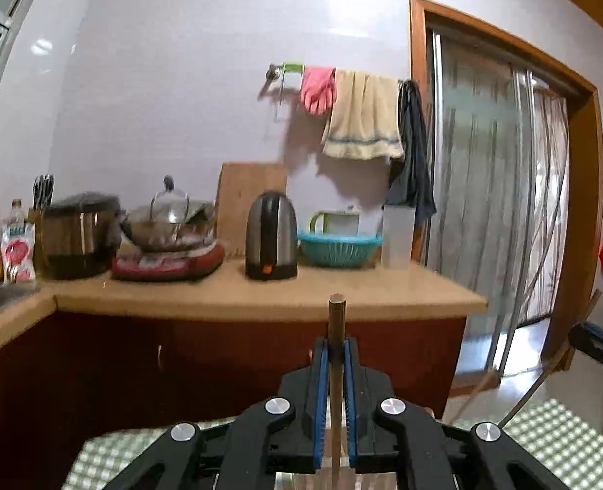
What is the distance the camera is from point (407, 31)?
1.08m

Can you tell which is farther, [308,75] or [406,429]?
[308,75]

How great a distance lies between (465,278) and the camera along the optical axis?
1517 millimetres

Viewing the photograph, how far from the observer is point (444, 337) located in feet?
2.23

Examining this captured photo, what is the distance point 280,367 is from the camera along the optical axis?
25.81 inches

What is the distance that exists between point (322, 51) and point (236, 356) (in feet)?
3.83

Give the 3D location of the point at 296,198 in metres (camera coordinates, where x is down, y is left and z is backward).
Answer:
(-0.177, 0.022, -1.163)

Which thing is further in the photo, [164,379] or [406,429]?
[164,379]

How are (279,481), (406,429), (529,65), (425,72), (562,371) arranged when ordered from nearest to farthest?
(406,429) < (279,481) < (425,72) < (529,65) < (562,371)

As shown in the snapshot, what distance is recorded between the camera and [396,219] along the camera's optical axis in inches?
38.17

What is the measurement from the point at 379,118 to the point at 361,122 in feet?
0.24

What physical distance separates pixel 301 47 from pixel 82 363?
134.5 centimetres

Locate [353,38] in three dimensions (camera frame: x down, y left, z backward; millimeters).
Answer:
(-900, -191, -1079)

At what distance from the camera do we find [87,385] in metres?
0.63

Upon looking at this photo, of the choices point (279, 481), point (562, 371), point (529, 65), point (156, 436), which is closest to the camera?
point (279, 481)

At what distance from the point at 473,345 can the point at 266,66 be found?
1804 mm

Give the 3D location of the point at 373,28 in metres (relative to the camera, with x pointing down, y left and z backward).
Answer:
(-0.972, -0.284, -1.075)

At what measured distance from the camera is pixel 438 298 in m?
0.67

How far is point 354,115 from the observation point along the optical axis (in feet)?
3.43

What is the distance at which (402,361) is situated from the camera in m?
0.68

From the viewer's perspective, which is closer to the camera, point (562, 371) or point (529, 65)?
point (529, 65)

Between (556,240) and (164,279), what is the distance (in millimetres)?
2276

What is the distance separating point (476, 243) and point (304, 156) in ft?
3.54
